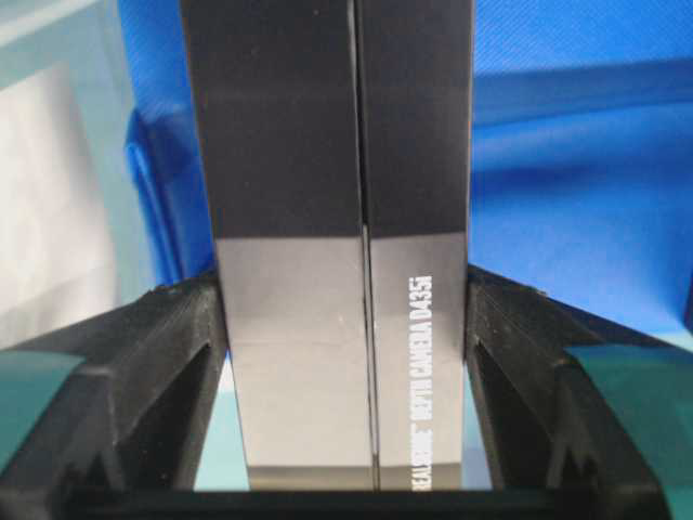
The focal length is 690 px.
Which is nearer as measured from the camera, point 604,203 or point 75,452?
point 75,452

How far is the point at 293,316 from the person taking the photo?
15.0 centimetres

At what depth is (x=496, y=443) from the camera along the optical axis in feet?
0.45

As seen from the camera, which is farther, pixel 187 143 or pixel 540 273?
pixel 540 273

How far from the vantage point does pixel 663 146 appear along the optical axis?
24.2 cm

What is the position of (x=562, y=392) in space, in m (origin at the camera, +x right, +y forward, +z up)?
(0.036, 0.109, -0.022)

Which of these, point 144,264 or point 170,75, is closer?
point 170,75

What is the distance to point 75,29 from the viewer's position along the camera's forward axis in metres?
0.20

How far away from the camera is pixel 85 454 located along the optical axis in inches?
3.65

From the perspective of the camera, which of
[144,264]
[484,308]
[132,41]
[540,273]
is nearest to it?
[484,308]

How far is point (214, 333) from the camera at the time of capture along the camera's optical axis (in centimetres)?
15.7

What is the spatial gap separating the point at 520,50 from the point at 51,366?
0.18 metres

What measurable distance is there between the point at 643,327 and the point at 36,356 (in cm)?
24.0

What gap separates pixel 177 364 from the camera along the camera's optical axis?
5.37 inches

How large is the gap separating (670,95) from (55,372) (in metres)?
0.22

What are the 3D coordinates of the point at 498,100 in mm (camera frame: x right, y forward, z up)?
(55, 232, 52)

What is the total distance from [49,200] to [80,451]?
8.4 cm

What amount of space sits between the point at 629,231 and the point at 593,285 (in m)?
0.02

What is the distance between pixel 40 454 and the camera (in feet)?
0.28

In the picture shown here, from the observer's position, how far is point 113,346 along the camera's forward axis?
0.351 ft

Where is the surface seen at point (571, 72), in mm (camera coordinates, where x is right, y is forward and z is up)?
(78, 229, 61)

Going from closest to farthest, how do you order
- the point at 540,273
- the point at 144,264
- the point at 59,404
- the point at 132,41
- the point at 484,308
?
1. the point at 59,404
2. the point at 484,308
3. the point at 132,41
4. the point at 144,264
5. the point at 540,273

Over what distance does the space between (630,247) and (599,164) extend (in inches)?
1.44
